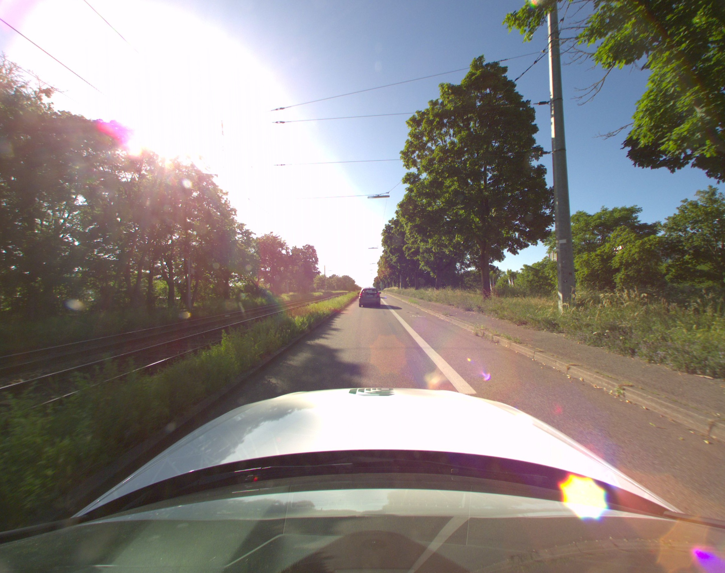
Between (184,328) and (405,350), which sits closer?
(405,350)

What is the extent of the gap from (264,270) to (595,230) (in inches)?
1989

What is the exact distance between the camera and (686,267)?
88.0ft

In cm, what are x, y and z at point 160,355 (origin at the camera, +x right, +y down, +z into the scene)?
(-514, 173, 672)

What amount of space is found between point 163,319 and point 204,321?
176 centimetres

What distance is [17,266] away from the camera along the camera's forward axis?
12.8 meters

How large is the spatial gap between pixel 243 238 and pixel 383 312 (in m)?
33.5

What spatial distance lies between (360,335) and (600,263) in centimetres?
3572

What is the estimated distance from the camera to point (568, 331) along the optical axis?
22.6 feet

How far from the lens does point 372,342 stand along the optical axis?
24.2 ft

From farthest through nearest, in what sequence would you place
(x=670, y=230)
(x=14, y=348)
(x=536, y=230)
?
(x=670, y=230) > (x=536, y=230) > (x=14, y=348)

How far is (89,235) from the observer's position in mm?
24784

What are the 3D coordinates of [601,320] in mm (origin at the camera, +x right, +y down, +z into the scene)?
(5593, 842, 6480)

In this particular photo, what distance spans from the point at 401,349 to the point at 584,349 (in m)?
3.84

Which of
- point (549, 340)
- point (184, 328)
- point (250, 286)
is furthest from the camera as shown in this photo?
point (250, 286)

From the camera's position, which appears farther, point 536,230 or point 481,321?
point 536,230

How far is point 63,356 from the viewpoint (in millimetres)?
6500

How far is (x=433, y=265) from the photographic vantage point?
1287 inches

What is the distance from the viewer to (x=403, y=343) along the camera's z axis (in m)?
7.13

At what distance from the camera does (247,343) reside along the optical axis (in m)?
5.00

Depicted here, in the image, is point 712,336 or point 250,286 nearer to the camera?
point 712,336

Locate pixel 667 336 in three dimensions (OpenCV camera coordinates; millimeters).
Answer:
(5491, 928, 4962)

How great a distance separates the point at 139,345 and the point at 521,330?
36.5 feet
